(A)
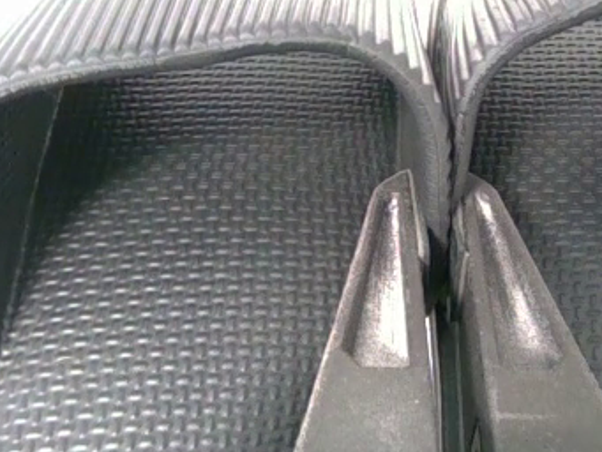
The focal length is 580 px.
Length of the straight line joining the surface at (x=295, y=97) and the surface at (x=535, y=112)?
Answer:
approximately 6.5 centimetres
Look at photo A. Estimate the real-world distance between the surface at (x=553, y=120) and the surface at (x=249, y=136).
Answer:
approximately 8.1 centimetres
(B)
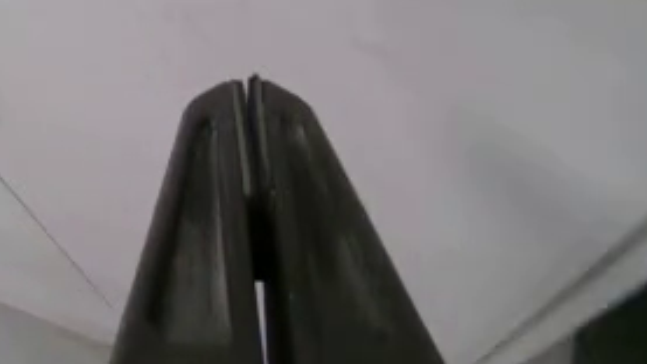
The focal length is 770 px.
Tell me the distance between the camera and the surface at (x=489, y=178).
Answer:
approximately 22.1 centimetres
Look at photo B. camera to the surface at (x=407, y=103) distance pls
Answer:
approximately 19.9 centimetres
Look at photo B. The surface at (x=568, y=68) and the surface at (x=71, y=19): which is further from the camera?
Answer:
the surface at (x=71, y=19)
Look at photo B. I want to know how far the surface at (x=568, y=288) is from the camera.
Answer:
approximately 27.4 centimetres
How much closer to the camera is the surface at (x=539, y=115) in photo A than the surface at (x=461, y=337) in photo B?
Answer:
21.8 centimetres
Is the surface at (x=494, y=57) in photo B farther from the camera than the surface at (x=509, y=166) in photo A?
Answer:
yes
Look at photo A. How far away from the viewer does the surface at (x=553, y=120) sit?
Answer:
approximately 14.8 centimetres
